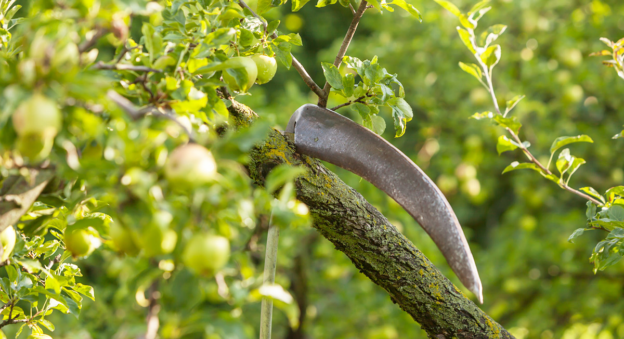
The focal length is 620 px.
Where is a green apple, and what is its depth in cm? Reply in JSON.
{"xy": [190, 166], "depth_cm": 67.1}
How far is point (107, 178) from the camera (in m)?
0.720
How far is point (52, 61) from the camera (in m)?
0.671
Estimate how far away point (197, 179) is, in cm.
66.6
